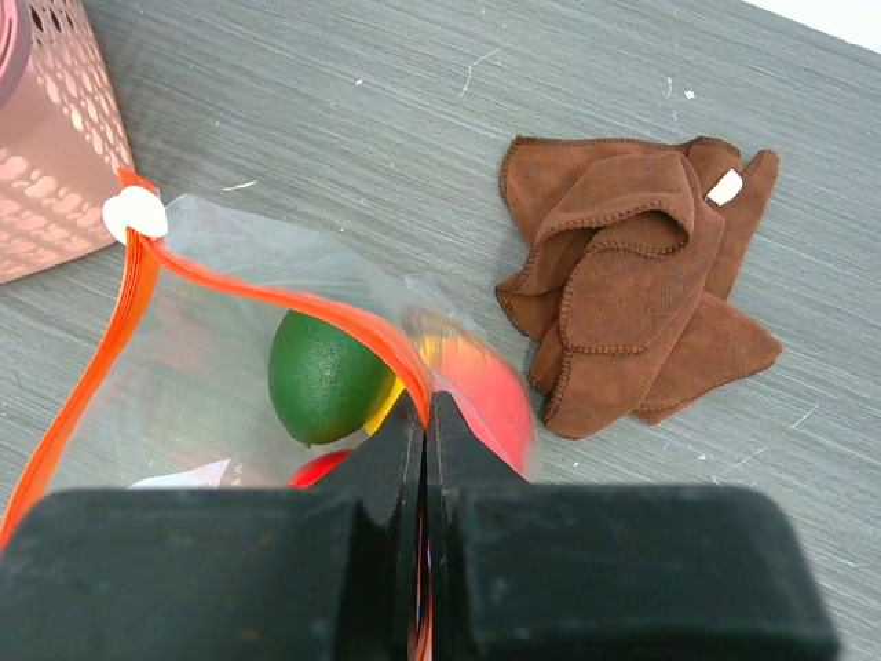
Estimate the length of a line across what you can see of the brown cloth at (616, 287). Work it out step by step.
Actual size ≈ 16.3 cm
Edge pixels: (497, 287), (731, 287)
Size in the image = 731 − 497 = 234 px
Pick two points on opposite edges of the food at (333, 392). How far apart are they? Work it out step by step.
Actual size ≈ 6.1 cm
Edge pixels: (268, 360), (374, 413)
Size in the image = √((374 − 268)² + (413 − 360)²) = 119 px
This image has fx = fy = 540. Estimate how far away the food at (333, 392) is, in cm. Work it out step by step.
Depth = focal length × actual size / size in the image = 540 × 6.1 / 119 = 27.7 cm
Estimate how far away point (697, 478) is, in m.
0.361
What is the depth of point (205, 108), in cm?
41.0
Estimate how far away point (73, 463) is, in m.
0.348
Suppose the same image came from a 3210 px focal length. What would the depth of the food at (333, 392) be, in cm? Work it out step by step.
Depth = focal length × actual size / size in the image = 3210 × 6.1 / 119 = 164.5 cm
